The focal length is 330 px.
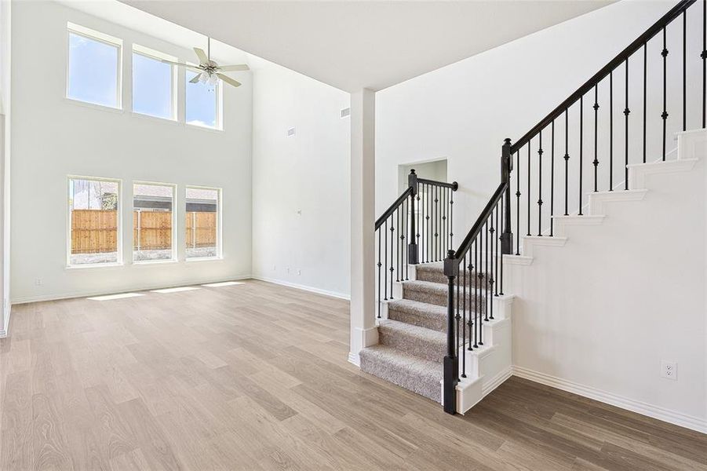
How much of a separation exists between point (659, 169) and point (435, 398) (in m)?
2.34

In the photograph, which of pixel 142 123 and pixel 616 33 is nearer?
pixel 616 33

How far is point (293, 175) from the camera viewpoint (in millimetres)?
7672

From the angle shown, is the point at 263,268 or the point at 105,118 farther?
the point at 263,268

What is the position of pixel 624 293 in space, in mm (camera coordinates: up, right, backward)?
(-445, 2060, -2535)

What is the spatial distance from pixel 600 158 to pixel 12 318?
26.8ft

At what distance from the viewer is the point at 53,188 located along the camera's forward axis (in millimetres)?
6297

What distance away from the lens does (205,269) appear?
830 centimetres

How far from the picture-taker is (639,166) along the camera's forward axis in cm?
246

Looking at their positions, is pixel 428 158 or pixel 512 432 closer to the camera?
pixel 512 432

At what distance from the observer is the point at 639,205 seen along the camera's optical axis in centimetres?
247

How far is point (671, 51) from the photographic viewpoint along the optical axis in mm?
3123

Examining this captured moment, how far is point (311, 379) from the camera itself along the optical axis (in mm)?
3010

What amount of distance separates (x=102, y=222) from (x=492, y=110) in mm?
7666

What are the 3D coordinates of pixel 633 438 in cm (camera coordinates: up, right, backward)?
(-131, 180, -214)

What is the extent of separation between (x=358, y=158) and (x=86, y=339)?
4.00m

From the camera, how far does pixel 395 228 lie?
216 inches

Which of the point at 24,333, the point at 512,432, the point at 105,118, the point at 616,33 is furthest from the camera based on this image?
the point at 105,118

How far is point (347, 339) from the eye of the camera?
4.09 m

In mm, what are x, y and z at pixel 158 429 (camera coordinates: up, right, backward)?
(-1319, -1327, -2271)

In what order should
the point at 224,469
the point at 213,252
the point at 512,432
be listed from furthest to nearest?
the point at 213,252
the point at 512,432
the point at 224,469

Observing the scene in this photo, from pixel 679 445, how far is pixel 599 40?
3.72 meters

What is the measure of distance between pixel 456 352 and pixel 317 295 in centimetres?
438
